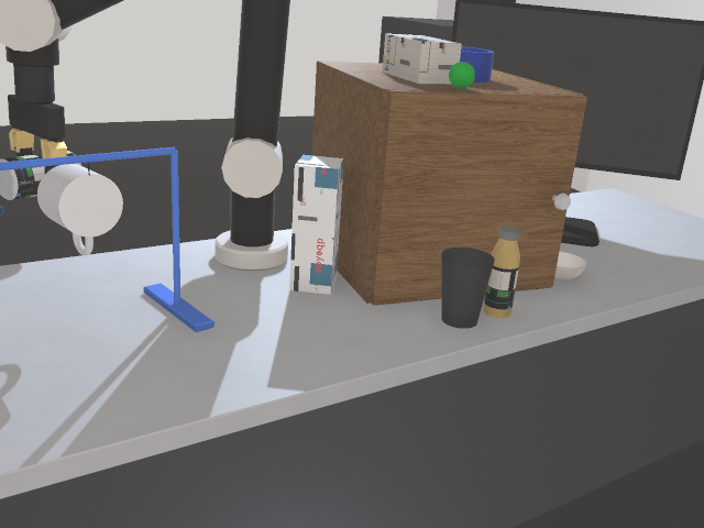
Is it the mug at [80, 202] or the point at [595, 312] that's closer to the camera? The mug at [80, 202].
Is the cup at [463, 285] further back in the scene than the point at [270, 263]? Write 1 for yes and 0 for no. 0
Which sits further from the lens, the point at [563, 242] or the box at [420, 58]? The point at [563, 242].
